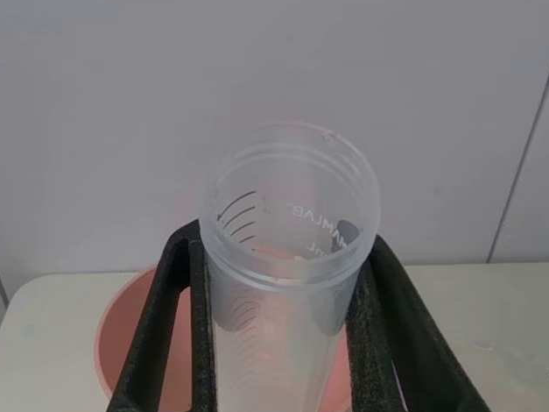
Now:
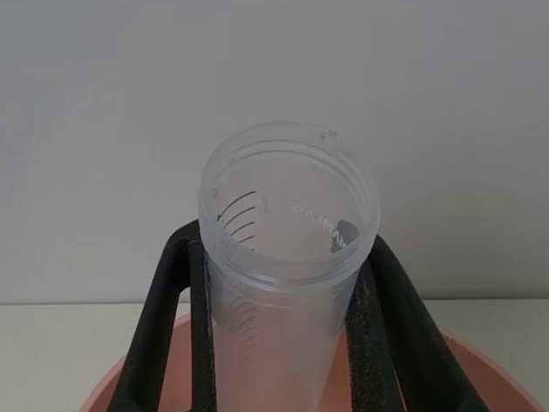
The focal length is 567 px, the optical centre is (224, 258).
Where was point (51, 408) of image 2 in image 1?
[91, 330]
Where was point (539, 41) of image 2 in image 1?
[372, 100]
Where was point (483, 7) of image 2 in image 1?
[334, 83]
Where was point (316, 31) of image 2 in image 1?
[241, 99]
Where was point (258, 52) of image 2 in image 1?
[210, 111]
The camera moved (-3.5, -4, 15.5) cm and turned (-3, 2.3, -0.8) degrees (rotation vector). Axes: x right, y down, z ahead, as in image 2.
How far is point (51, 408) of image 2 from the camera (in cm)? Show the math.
Same point in image 1: (91, 330)
Lens distortion: small
With the camera's turn undone = (91, 330) rotated by (3, -2.3, 0.8) degrees = (67, 299)
Disparity in y = 299 - 408 = -109 px
Pixels from centre = 299 - 258 = 41 px
Depth = (focal length * move down - pixels from centre * move ahead) / disparity = (567 * (-4) - 41 * 15.5) / (-109) = (-2268 - 635.5) / (-109) = -2903.5 / (-109) = 26.6 cm
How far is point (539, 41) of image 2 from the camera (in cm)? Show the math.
Same point in image 1: (372, 100)
Lens distortion: small
With the camera's turn undone = (372, 100) rotated by (3, -2.3, 0.8) degrees = (352, 71)
Disparity in x = 352 - 539 = -187 px
Pixels from centre = 352 - 224 = 128 px
Depth = (focal length * move right - pixels from centre * move ahead) / disparity = (567 * (-3.5) - 128 * 15.5) / (-187) = (-1984.5 - 1984) / (-187) = -3968.5 / (-187) = 21.2 cm
